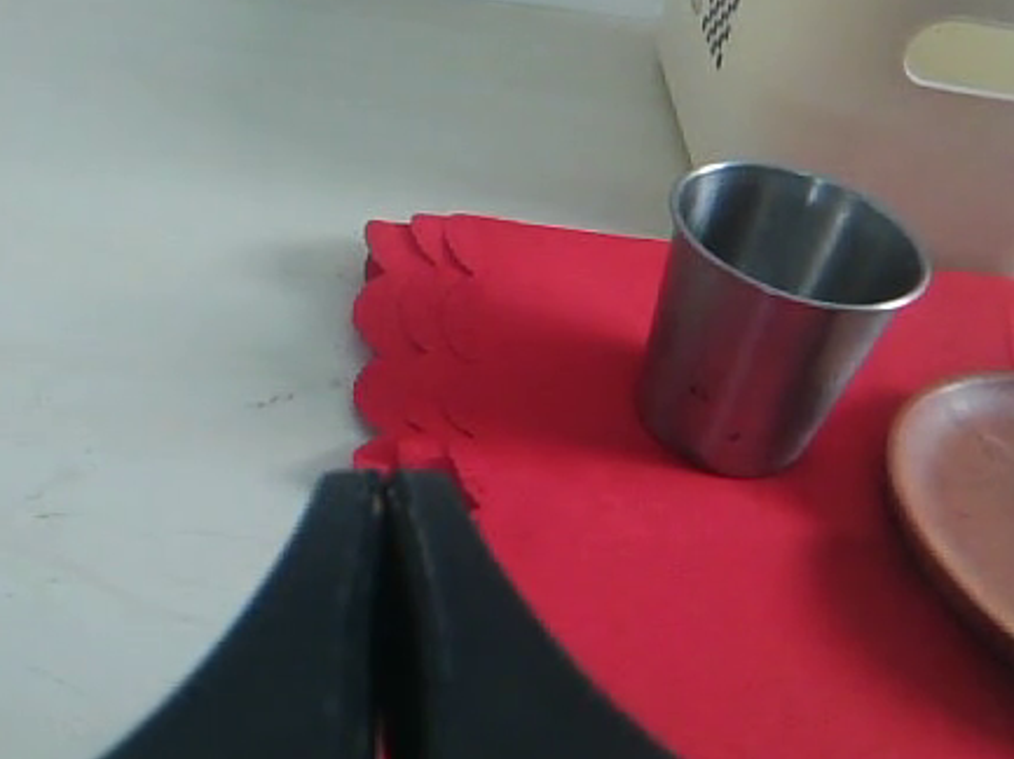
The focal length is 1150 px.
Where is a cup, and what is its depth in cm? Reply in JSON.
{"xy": [790, 270], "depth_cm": 37.0}
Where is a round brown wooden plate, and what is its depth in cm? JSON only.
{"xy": [1012, 465], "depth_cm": 37.4}
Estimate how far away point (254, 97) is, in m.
0.537
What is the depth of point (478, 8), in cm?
65.6
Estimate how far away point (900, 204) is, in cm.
44.9
